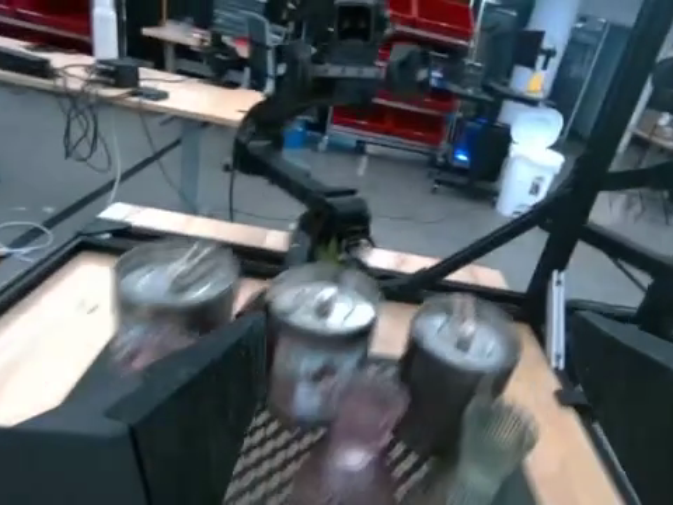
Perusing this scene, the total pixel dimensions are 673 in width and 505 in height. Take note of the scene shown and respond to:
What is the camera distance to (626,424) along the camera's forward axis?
0.268ft

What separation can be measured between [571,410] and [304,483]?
45.8cm

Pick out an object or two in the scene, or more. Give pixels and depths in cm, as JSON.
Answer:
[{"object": "silver holders", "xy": [324, 316], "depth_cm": 29.4}]

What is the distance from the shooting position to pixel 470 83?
169.95 inches

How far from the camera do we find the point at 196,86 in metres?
2.396

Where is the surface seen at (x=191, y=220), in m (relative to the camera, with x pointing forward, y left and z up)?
(0.873, 0.266, 0.058)

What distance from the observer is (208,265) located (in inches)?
12.64

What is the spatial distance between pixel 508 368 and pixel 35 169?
11.752ft

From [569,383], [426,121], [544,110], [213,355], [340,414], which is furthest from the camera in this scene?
[426,121]

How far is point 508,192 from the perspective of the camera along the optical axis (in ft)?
13.235

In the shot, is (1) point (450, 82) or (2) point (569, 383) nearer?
(2) point (569, 383)

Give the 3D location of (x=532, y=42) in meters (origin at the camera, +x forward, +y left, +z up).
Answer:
(3.931, -1.764, 1.892)

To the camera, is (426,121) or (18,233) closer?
(18,233)

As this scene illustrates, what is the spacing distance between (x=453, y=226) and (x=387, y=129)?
1847mm

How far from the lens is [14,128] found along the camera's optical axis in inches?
145.37

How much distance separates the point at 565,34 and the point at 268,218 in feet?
11.000

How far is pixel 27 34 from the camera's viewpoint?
3.918 metres

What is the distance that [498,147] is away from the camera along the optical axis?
14.047 ft
